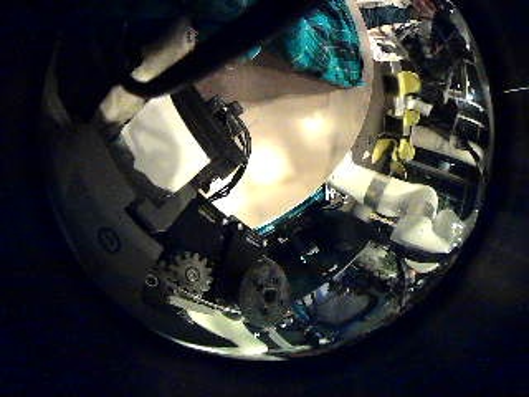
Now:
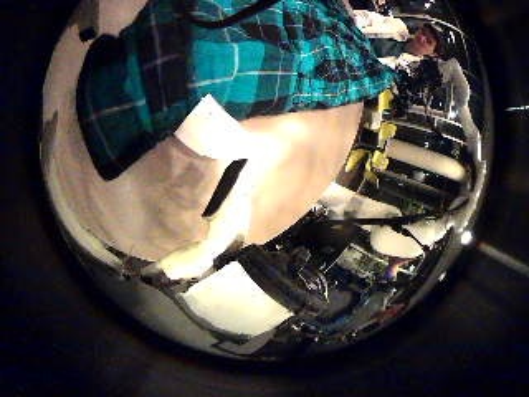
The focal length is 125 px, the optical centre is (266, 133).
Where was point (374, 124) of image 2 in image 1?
[397, 111]
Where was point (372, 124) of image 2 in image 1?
[395, 111]
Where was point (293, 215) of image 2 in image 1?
[290, 192]
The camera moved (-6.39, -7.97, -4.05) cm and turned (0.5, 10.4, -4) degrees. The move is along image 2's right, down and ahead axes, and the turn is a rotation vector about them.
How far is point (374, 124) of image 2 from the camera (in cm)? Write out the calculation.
Match in image 1: (397, 111)
Lens distortion: too large to triangulate
Depth by eye ≈ 285.2 cm
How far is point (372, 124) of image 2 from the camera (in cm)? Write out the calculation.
Match in image 1: (395, 111)
Lens distortion: too large to triangulate
Depth by eye ≈ 288.0 cm
